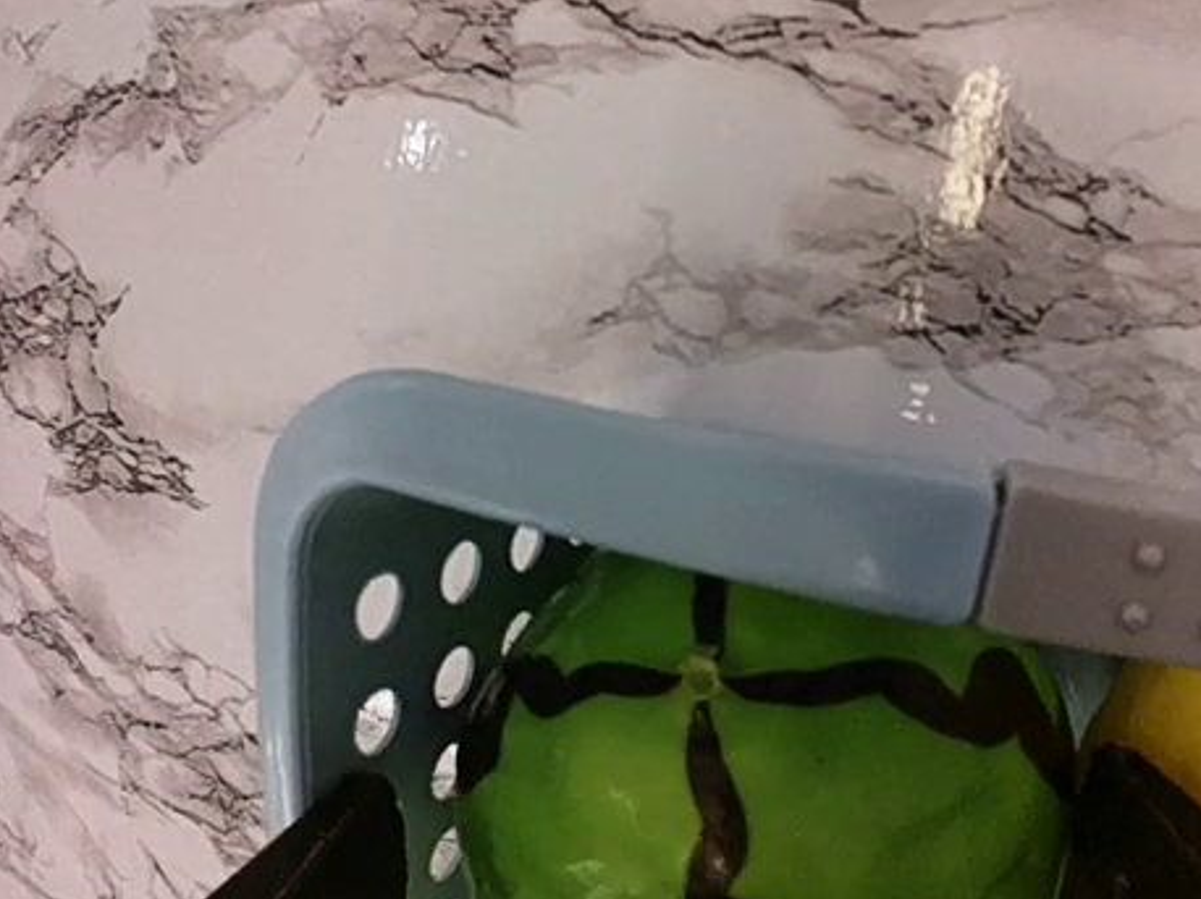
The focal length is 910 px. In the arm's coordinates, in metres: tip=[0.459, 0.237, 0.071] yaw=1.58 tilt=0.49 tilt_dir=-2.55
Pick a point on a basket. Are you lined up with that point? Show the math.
Basket: at (1191, 577)
Going straight down, the gripper lands at: (732, 825)
Gap right in the picture ≈ 0.040 m
Gap up in the picture ≈ 0.039 m
Picture right, in the arm's axes = (cos(yaw), sin(yaw)) = (cos(1.58), sin(1.58)) = (-0.009, 1.000)
Picture up, in the arm's axes = (-sin(yaw), cos(yaw)) = (-1.000, -0.009)
Move = gap right × picture right + gap up × picture up = 0.040 × (-0.009, 1.000) + 0.039 × (-1.000, -0.009) = (-0.039, 0.040) m
Goal = tip + move = (0.459, 0.237) + (-0.039, 0.040) = (0.420, 0.277) m
Distance to move = √((-0.039)² + 0.040²) = 0.056 m
Lined up (within 0.02 m)? 0.056 ≥ 0.02, so no
